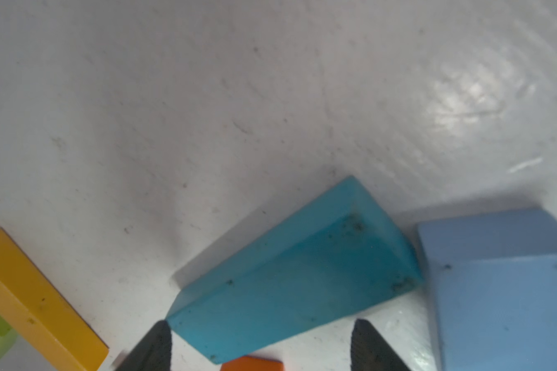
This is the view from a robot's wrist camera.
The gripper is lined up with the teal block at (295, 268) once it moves 1 cm to the right and 3 cm up.
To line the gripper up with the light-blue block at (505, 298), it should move 6 cm to the right and 3 cm up.
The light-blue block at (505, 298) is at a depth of 7 cm.
